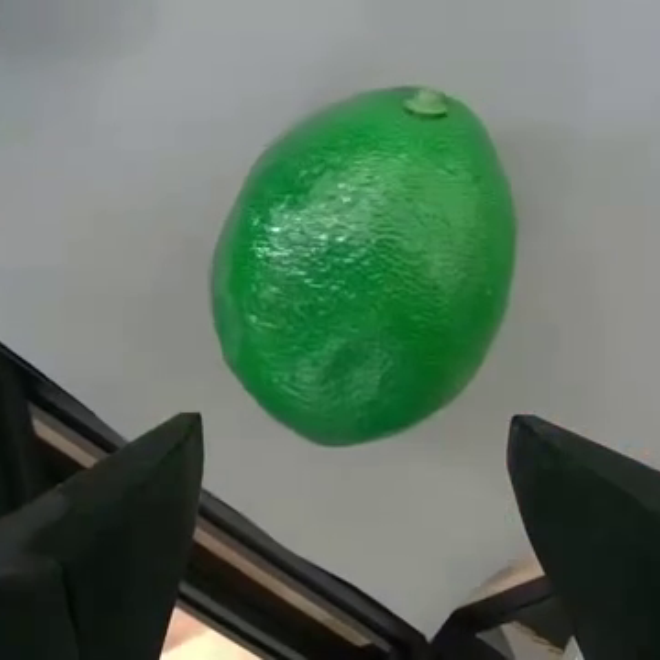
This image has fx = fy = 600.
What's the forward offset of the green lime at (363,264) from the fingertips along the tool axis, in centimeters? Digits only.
1.0
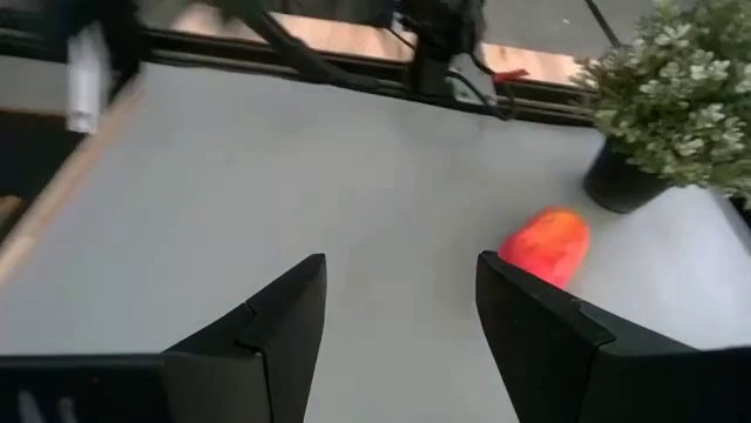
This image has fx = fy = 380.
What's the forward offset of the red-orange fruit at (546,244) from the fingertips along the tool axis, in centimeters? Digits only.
18.5
